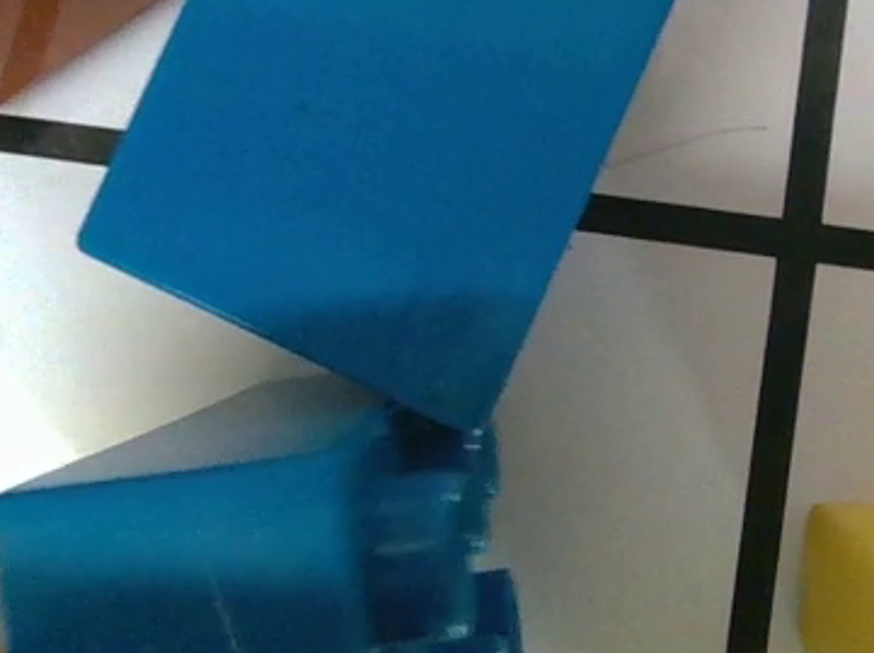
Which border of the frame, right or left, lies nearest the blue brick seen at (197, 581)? left
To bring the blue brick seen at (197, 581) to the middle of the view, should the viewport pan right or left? left
